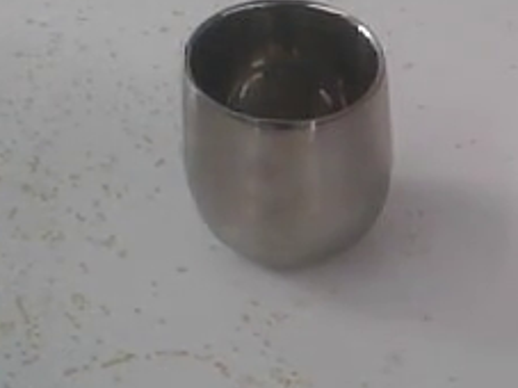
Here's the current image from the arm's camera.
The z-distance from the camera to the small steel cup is three hundred fifty-eight millimetres.
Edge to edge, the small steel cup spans sixty-nine millimetres.
